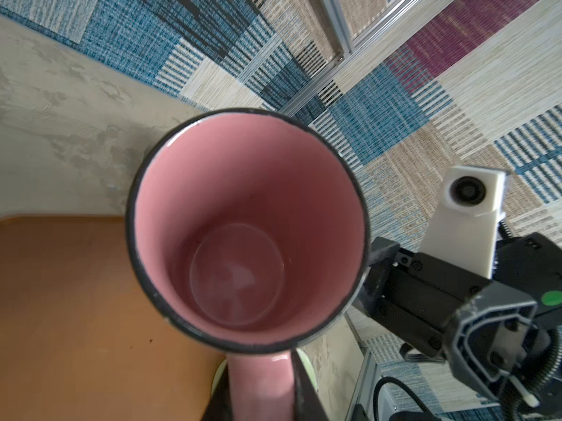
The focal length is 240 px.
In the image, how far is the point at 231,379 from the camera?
0.219 ft

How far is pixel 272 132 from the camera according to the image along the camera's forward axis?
3.29 inches

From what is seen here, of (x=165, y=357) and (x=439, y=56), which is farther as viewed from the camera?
(x=439, y=56)

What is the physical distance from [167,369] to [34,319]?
0.425 feet

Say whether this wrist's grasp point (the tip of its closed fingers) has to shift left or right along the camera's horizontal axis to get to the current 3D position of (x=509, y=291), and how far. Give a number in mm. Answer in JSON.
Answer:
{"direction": "right", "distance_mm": 156}

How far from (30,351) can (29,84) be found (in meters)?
0.296

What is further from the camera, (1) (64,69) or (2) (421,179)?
(2) (421,179)

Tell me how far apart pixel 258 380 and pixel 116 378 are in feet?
0.755

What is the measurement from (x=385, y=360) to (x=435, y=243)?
2.042ft

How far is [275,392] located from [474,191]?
8.00 inches

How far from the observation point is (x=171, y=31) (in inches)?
17.32

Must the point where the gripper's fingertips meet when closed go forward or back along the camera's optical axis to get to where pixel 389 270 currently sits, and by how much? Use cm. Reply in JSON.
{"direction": "forward", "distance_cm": 12.7}

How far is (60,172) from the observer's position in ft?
0.828

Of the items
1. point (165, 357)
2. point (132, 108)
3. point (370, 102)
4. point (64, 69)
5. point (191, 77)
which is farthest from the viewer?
point (370, 102)

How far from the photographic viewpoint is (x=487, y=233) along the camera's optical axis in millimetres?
190

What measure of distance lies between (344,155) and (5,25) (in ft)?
2.397

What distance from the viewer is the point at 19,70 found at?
0.875 feet

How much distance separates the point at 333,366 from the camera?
51.7 cm

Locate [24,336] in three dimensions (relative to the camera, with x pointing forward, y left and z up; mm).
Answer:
(174, 203, -94)

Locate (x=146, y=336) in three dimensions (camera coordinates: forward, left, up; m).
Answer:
(0.246, 0.145, -0.126)

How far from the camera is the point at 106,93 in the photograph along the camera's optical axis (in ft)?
1.188

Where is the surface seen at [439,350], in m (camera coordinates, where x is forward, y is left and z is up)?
(0.183, -0.114, -0.095)

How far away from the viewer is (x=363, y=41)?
0.691 m

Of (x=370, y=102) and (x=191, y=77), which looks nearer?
(x=191, y=77)

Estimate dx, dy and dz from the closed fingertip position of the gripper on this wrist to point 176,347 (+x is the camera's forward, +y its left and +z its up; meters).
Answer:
(0.171, 0.113, -0.099)

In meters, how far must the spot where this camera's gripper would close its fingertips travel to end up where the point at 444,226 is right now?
0.188

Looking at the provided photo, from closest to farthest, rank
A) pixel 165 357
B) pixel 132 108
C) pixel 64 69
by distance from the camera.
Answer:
pixel 165 357 → pixel 64 69 → pixel 132 108
